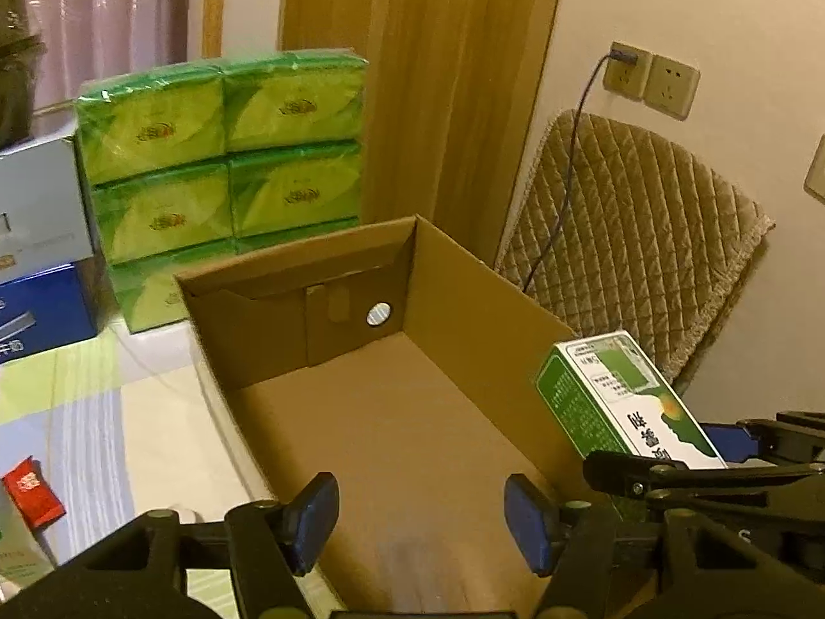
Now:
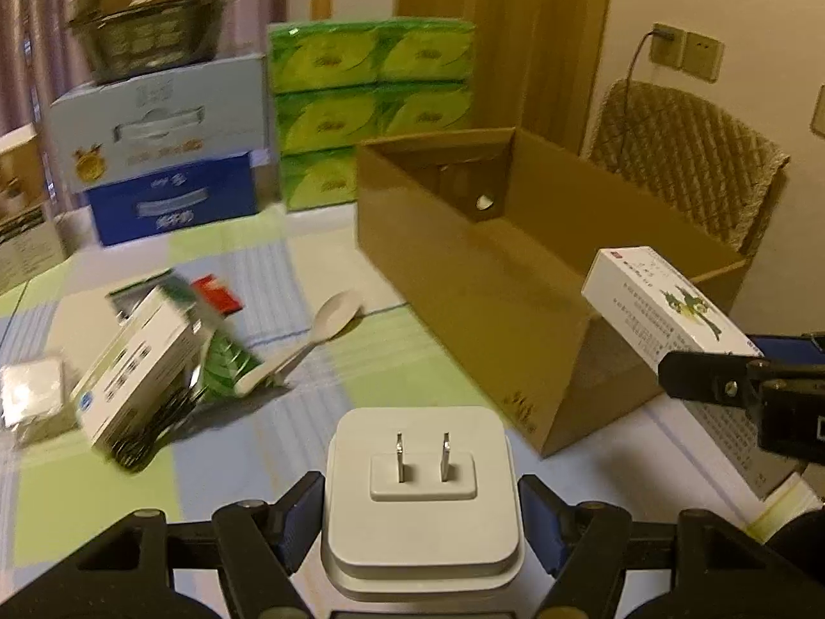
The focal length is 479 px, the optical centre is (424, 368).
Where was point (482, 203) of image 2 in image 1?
[376, 316]
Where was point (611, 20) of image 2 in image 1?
[558, 37]
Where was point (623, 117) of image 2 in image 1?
[568, 158]
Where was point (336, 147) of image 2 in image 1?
[179, 248]
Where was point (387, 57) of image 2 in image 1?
[240, 117]
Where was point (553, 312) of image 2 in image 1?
out of view
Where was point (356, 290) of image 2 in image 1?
[190, 487]
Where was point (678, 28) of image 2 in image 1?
[643, 49]
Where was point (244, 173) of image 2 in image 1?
[72, 287]
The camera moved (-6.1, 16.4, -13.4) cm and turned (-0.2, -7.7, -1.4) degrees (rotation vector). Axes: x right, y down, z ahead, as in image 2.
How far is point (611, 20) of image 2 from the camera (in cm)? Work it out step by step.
Match in image 1: (558, 37)
Lens distortion: too large to triangulate
Depth by eye ≈ 79.3 cm
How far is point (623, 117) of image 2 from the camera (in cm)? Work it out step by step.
Match in image 1: (568, 158)
Lens distortion: too large to triangulate
Depth by eye ≈ 82.3 cm
